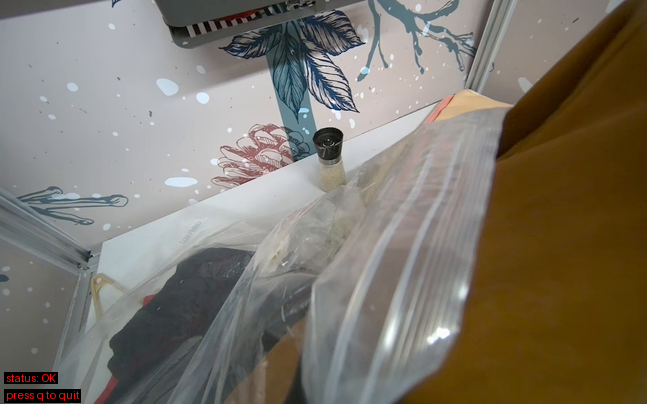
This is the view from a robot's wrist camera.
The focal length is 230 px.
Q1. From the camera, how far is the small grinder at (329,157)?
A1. 18.5 in

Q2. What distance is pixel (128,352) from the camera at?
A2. 12.4 in

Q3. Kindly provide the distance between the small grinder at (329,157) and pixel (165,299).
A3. 14.4 in

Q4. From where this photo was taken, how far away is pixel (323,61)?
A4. 21.6 in

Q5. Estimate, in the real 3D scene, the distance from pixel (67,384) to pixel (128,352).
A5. 6.0 in

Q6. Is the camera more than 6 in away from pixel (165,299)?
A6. yes

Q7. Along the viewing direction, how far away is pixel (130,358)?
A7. 12.2 in

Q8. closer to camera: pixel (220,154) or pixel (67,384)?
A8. pixel (67,384)

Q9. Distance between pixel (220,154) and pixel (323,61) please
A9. 12.9 in

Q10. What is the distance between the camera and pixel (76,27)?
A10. 13.5 in

